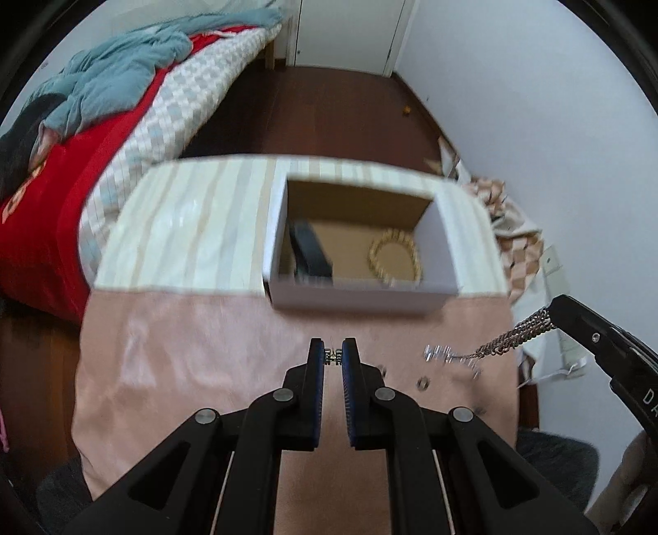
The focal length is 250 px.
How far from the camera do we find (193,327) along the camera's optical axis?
234 millimetres

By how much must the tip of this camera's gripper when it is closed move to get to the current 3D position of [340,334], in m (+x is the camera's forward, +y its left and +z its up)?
(0.126, -0.010, -0.022)

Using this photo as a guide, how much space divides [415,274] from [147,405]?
0.343 metres

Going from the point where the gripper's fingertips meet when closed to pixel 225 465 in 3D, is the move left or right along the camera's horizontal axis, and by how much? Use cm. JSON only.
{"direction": "left", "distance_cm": 3.0}

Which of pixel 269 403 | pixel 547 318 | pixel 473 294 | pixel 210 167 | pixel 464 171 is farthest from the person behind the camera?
pixel 464 171

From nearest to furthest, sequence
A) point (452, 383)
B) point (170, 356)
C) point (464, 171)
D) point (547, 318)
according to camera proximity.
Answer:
point (547, 318) < point (170, 356) < point (452, 383) < point (464, 171)

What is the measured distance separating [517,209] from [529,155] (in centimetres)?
23.8

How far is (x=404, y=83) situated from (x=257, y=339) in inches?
87.01

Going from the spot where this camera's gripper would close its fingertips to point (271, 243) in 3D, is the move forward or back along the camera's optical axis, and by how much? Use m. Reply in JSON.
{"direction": "forward", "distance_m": 0.078}

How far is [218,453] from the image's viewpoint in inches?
2.05

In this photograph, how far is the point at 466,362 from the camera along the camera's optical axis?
26.1 cm

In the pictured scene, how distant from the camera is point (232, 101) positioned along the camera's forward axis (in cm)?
117.9

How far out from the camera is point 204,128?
3.367ft

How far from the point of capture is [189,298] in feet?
0.807

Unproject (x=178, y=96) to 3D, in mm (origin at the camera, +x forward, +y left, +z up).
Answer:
(402, 369, 442)

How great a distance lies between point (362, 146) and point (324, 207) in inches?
39.62

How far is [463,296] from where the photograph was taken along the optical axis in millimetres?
299

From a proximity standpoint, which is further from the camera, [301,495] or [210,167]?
[210,167]

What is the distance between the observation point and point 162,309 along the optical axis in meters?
0.234

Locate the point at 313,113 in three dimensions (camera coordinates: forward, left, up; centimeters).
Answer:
(119.5, 9.9, 93.3)

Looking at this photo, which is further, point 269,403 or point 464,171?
point 464,171

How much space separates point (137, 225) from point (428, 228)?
389 mm

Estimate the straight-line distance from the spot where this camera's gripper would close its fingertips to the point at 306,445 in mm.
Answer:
73

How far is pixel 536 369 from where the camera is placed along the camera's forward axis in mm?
529

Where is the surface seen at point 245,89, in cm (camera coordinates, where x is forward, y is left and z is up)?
(127.6, 58.1, 128.8)

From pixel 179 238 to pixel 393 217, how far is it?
0.273m

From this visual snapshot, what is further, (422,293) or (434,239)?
(434,239)
